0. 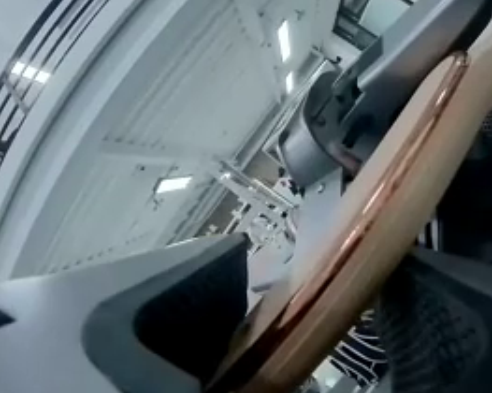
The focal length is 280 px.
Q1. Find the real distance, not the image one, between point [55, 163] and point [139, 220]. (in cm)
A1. 230 centimetres

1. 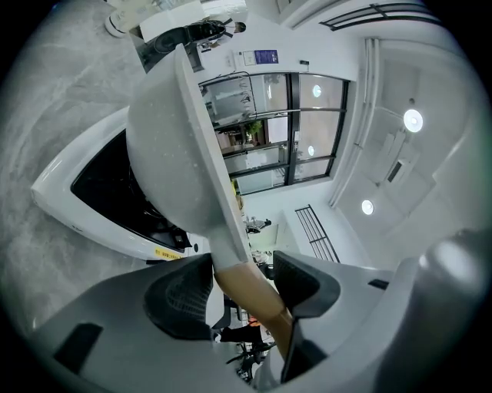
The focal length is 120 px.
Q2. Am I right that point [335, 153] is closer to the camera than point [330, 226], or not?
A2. yes

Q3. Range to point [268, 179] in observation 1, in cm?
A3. 358 centimetres

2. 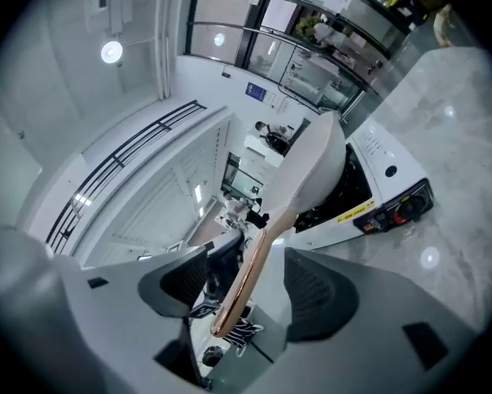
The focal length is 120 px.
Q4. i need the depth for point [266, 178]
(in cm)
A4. 335 centimetres

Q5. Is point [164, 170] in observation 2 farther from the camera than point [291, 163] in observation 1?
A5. no

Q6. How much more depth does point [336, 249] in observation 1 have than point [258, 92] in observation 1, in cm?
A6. 114 centimetres

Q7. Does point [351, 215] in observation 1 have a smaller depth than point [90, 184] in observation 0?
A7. no

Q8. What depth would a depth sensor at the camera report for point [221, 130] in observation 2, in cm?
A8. 301 centimetres

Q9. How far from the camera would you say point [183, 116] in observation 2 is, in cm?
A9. 228 centimetres

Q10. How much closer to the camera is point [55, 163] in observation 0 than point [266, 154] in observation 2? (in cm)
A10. 79 centimetres

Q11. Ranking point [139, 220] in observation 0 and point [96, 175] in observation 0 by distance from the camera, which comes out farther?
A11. point [139, 220] in observation 0

